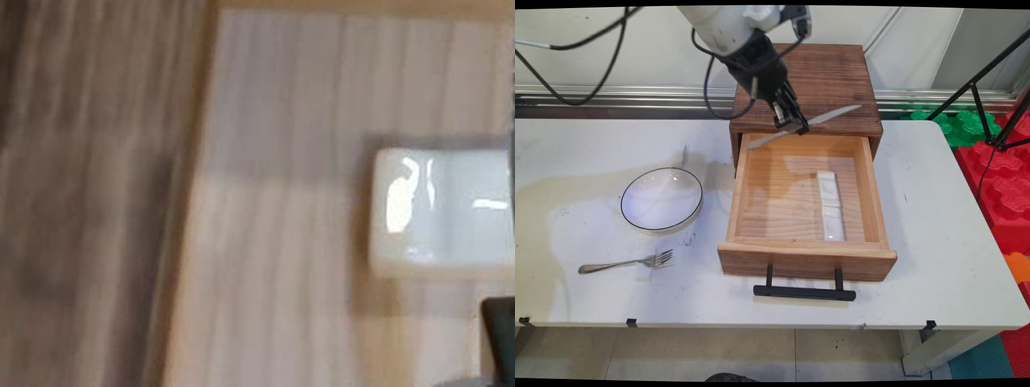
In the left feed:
Kindly provide the distance between point 164,89 and point 130,309. Measure in inches. Answer: 2.4 inches
Which is the more distant of point 306,368 and point 46,297? Answer: Point 306,368
Point 164,89 or point 248,5, which one's closer? Answer: Point 164,89
